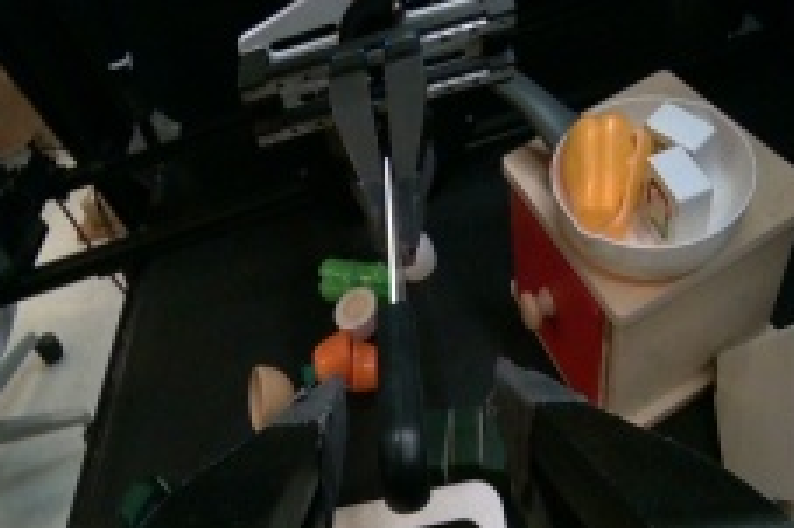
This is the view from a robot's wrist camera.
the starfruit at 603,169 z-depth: 31 cm
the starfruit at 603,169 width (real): 5 cm
